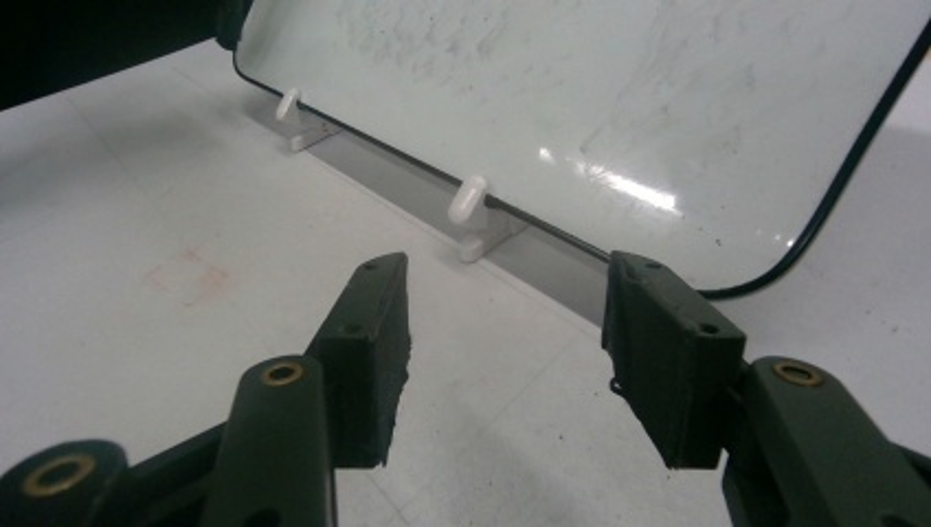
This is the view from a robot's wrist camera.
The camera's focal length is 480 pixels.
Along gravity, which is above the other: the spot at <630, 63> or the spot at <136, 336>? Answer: spot at <630, 63>
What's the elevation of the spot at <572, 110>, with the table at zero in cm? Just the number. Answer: 6.0
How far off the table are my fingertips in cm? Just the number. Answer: 7.2
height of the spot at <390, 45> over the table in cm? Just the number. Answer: 6.3
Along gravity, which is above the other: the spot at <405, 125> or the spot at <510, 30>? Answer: spot at <510, 30>
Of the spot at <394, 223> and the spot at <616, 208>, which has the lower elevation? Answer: spot at <394, 223>
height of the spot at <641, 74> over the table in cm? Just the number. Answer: 7.3
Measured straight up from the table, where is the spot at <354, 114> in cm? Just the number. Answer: 3.6
